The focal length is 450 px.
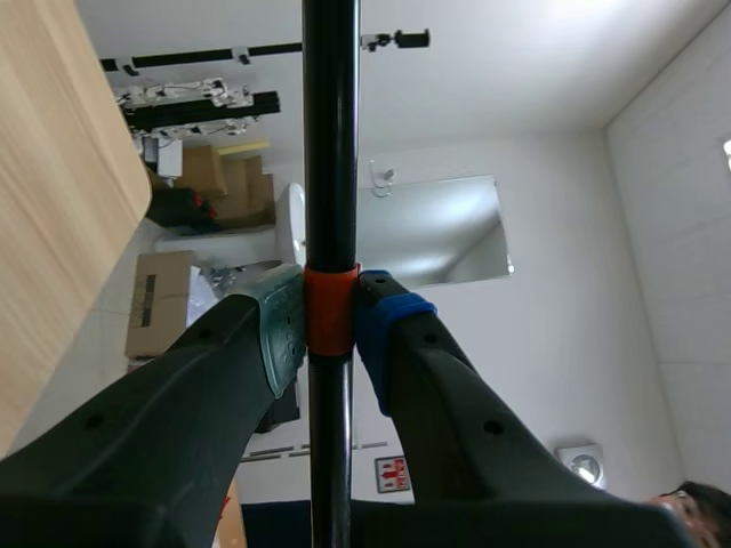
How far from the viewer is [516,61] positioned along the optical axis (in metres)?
1.864

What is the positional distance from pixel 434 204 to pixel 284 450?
149.8 cm

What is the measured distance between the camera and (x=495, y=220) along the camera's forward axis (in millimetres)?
2520

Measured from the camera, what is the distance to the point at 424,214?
253.5 centimetres

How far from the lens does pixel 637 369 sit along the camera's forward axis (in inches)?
93.02

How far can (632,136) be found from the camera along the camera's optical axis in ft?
7.522

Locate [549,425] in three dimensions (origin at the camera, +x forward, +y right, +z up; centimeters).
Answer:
(232.3, 92.8, -80.5)

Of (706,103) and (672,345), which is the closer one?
(706,103)

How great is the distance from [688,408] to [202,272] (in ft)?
8.003

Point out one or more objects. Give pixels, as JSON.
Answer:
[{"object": "rod", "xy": [331, 172]}]

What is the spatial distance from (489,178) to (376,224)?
0.692m

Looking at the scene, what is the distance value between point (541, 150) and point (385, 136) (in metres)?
0.913

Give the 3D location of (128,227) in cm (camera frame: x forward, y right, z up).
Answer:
(53.0, -29.2, 5.3)

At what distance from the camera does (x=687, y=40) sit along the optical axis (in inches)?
71.54

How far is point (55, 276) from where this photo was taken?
393 mm

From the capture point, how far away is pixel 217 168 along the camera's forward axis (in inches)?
83.07

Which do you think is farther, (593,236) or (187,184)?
(593,236)

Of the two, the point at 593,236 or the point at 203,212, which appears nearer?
the point at 203,212
